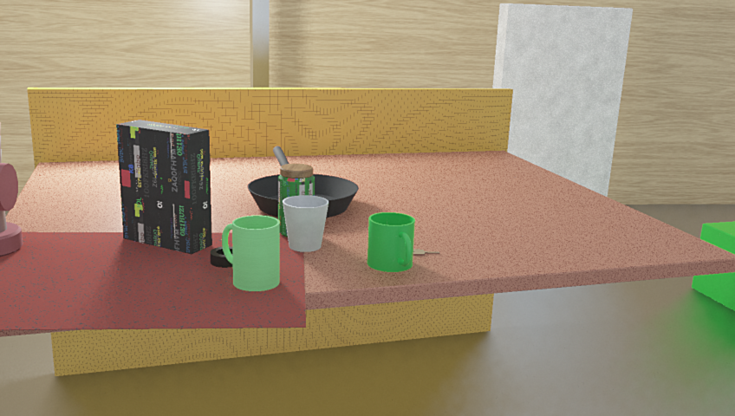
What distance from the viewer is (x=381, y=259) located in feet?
3.935

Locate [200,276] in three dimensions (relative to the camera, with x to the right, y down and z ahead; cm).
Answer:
(-26.9, 11.0, 115.2)

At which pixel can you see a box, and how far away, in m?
[165, 185], 1.232 m

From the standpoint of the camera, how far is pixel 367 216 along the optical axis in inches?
59.25

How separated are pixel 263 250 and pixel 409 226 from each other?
255mm

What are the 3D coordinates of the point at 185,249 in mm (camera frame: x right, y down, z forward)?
(-318, 72, 1247)

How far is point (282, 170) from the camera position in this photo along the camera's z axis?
4.323ft

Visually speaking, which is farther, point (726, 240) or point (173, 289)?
point (726, 240)

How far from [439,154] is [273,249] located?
3.665 ft

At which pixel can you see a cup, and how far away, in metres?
(305, 221), 1.253 metres

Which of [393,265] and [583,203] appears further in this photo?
[583,203]

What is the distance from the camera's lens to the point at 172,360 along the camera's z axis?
2110 mm

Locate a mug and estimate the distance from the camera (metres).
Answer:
(391,242), 1.187 metres

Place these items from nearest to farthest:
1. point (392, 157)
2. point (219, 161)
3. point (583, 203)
point (583, 203)
point (219, 161)
point (392, 157)

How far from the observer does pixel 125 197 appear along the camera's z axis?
128.1cm

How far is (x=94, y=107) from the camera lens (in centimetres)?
185.2

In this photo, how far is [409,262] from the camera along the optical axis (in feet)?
3.839

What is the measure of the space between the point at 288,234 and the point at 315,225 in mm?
57

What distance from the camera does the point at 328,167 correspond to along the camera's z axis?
191.7 centimetres

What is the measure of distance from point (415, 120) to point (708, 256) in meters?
0.988
